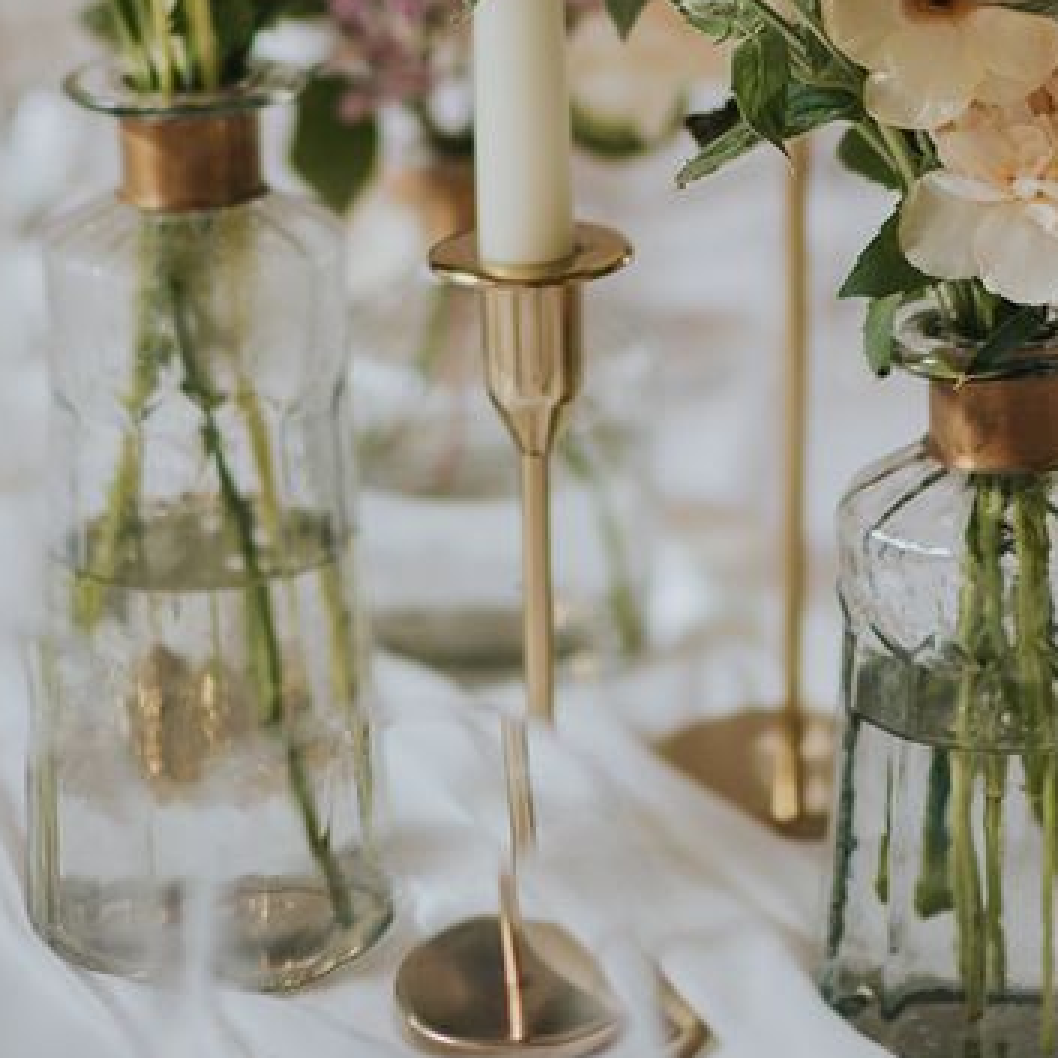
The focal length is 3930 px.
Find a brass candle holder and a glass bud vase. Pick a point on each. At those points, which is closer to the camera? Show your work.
Brass candle holder: at (508, 948), depth ≈ 77.0 cm
Glass bud vase: at (199, 564), depth ≈ 85.0 cm
Compare the depths: 77.0 < 85.0
Answer: brass candle holder
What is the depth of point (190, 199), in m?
0.849
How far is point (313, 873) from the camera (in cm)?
82.9
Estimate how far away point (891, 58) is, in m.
0.745
